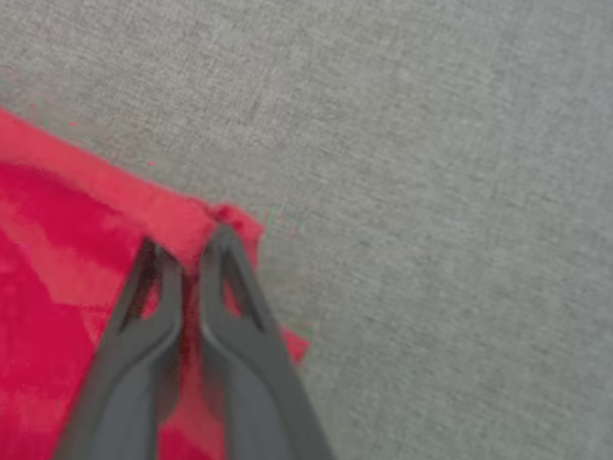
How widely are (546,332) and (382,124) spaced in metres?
0.076

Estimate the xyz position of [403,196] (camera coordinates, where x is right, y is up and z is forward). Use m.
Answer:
(0.028, 0.010, 0.187)

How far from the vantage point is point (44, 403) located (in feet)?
0.508

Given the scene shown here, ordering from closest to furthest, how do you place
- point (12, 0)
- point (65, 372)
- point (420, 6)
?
point (65, 372) < point (12, 0) < point (420, 6)

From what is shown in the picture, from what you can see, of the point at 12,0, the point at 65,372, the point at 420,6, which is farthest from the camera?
the point at 420,6

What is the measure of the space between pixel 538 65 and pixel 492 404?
4.28 inches

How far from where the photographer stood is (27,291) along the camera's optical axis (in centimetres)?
16.1

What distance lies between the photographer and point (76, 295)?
0.155 m

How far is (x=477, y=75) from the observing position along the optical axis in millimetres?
204

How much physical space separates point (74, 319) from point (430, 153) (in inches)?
4.62

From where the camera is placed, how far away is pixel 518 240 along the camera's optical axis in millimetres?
191

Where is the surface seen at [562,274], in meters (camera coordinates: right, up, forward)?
(0.073, -0.013, 0.191)

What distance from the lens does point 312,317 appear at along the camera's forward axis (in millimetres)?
173

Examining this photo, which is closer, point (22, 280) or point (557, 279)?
point (22, 280)

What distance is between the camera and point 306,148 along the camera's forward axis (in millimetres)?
184

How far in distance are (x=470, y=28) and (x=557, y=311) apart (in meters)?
0.093

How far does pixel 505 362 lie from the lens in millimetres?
182

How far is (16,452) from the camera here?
151mm

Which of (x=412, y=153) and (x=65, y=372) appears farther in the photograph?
(x=412, y=153)

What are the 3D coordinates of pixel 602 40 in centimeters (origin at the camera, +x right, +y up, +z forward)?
(9.7, 6.3, 21.8)

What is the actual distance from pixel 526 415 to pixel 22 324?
142mm

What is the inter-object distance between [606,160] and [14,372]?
189 millimetres
